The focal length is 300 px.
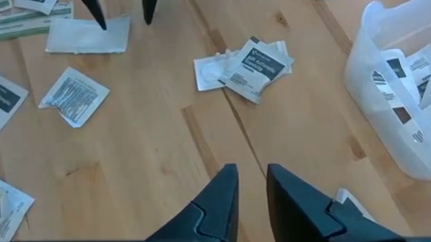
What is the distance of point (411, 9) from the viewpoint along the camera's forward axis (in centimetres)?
23.7

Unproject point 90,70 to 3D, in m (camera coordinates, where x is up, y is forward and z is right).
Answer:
(0.051, 0.306, -0.125)

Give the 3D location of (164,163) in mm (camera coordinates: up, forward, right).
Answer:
(-38, 267, -45)

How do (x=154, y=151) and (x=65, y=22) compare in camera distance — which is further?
(x=65, y=22)

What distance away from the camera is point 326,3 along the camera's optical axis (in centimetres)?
29.3

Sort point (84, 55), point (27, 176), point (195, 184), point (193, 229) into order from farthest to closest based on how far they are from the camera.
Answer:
point (84, 55) > point (27, 176) > point (195, 184) > point (193, 229)

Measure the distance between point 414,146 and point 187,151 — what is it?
178 millimetres

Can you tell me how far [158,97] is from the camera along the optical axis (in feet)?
0.94

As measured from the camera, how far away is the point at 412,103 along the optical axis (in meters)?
0.18

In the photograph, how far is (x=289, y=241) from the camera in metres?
0.08

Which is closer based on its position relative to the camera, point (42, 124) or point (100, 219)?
point (100, 219)

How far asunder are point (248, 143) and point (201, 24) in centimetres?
13.4

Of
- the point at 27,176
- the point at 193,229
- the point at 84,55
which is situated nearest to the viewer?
the point at 193,229

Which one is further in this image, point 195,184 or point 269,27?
point 269,27

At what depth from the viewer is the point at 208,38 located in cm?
29.9

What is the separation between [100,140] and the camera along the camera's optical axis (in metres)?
0.28

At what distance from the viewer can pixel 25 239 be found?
10.40 inches

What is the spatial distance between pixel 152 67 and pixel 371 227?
267 millimetres

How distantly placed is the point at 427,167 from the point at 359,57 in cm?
9.2

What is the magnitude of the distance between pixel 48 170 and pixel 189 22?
197 millimetres

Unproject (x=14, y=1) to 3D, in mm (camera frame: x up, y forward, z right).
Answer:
(134, 345, -226)

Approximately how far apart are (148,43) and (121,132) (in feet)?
0.31

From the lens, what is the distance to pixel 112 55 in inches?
12.12
